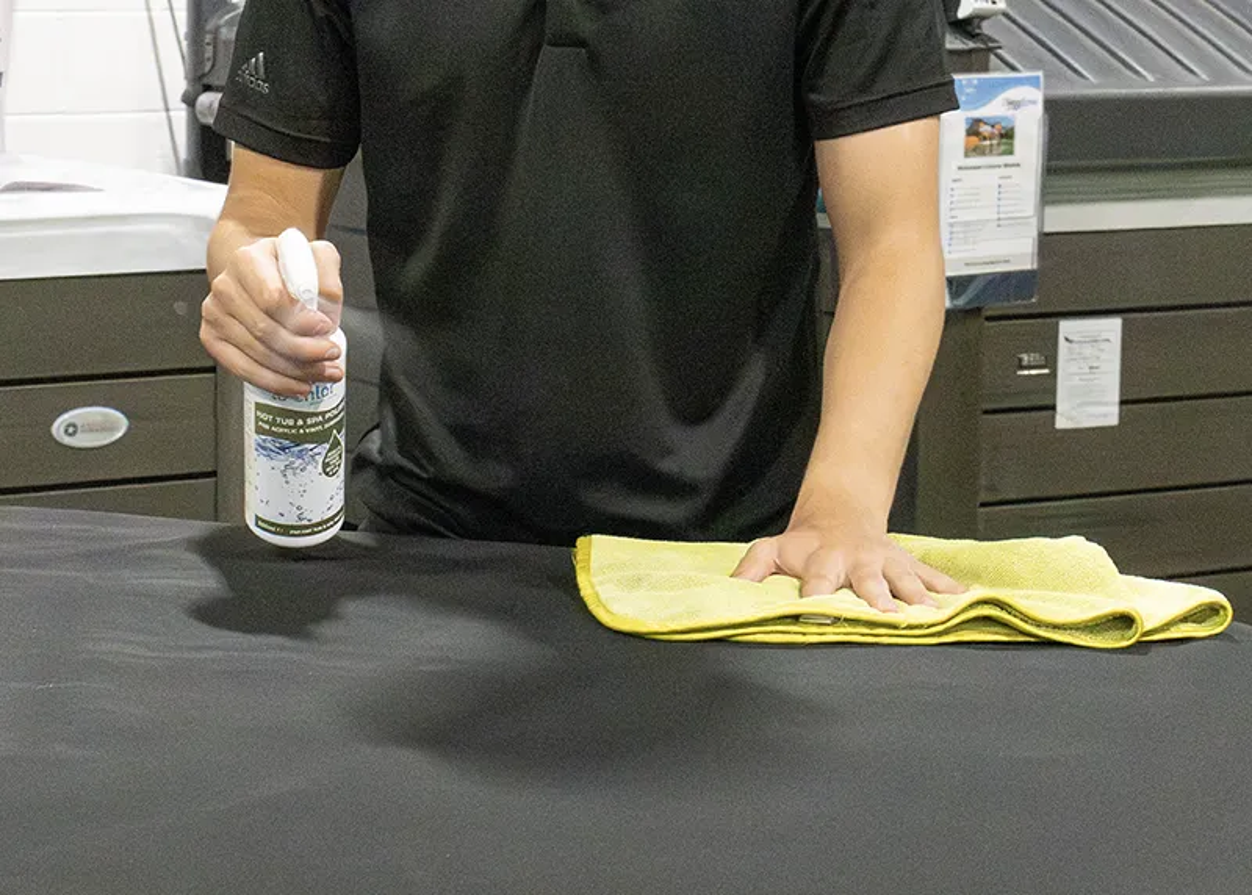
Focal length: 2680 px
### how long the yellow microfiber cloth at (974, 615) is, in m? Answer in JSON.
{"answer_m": 0.41}

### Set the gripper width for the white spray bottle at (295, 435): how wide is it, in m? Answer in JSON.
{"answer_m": 0.06}

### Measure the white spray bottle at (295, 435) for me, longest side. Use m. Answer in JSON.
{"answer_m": 0.20}

